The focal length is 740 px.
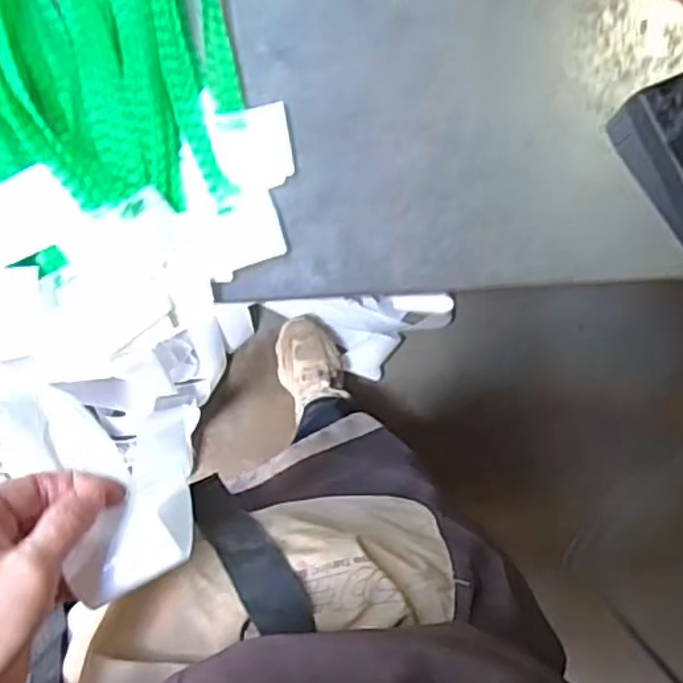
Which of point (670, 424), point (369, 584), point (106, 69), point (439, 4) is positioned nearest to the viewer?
point (369, 584)

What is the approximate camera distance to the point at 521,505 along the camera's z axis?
4.605 feet

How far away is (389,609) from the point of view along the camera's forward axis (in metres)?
0.358

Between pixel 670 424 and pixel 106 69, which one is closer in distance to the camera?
pixel 106 69

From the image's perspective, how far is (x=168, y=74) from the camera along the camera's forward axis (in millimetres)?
426

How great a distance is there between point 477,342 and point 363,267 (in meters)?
0.912

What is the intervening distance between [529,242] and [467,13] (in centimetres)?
13.7

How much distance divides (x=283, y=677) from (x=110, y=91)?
12.43 inches

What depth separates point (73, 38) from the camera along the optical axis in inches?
16.13

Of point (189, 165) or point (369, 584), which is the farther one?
point (189, 165)

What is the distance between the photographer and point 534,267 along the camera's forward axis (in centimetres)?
49.8

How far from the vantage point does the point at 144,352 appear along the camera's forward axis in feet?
3.816

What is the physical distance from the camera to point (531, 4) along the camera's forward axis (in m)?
0.474

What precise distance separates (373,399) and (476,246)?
851mm

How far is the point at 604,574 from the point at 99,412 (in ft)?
3.204

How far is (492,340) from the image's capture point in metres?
1.362

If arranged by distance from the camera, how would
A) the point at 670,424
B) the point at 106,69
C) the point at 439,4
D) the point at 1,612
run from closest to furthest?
1. the point at 1,612
2. the point at 106,69
3. the point at 439,4
4. the point at 670,424

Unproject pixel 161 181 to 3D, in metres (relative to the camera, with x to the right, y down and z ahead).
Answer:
(-0.104, -0.089, 0.429)

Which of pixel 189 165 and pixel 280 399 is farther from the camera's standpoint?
pixel 280 399

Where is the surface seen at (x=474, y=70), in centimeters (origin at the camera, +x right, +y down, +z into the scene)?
(7.5, -15.5, 47.6)

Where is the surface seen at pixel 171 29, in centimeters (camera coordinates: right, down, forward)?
(-9.6, -16.8, 42.6)

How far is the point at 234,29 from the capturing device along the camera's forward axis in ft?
1.473

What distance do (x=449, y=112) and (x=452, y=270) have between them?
0.300 ft
